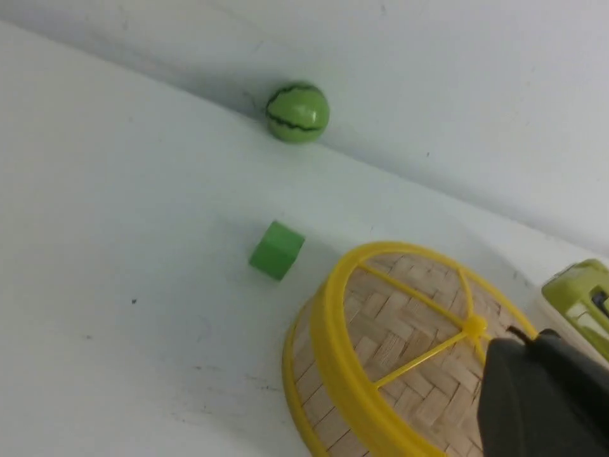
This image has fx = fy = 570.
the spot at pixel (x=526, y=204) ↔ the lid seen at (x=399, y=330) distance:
47.0 centimeters.
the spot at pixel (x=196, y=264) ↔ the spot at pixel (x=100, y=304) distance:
9.9 centimeters.
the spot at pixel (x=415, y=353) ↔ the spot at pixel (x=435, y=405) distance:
3.8 centimeters.
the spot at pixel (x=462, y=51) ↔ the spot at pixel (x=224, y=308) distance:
40.1 centimeters.
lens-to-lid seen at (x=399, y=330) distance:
42.3 centimeters.
